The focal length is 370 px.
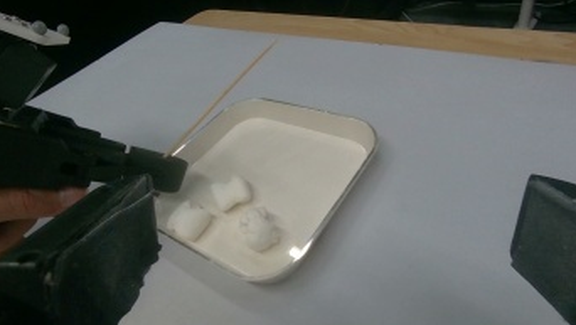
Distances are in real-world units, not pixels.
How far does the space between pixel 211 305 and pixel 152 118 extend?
238mm

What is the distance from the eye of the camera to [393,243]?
0.221m

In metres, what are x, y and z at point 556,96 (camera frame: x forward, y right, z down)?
(0.279, 0.209, -0.051)

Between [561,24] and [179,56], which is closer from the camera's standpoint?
[179,56]

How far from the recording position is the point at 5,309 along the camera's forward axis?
56mm

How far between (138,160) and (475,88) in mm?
273

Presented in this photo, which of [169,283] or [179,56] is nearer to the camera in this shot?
[169,283]

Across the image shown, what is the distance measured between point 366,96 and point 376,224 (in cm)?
14.3

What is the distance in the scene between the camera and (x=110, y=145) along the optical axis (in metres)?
0.240

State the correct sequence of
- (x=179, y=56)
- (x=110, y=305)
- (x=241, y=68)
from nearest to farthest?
(x=110, y=305) < (x=241, y=68) < (x=179, y=56)

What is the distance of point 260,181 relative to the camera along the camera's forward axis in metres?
0.284

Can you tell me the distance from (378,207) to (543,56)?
0.254 metres

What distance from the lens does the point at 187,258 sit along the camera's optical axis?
248 millimetres

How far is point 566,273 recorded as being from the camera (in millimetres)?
74

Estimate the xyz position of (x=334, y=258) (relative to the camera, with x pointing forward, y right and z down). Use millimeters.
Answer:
(223, 28, 59)

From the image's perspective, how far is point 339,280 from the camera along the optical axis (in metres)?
0.212

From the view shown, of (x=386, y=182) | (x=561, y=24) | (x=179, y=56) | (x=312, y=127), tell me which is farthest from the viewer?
(x=561, y=24)

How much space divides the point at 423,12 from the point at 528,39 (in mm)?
1593

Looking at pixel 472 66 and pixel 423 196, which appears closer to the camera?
pixel 423 196

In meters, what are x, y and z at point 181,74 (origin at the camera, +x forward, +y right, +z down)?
(0.449, -0.130, -0.106)

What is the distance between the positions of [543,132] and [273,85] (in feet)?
0.796

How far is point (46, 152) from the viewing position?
20.3 centimetres

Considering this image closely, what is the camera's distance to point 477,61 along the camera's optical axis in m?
0.334
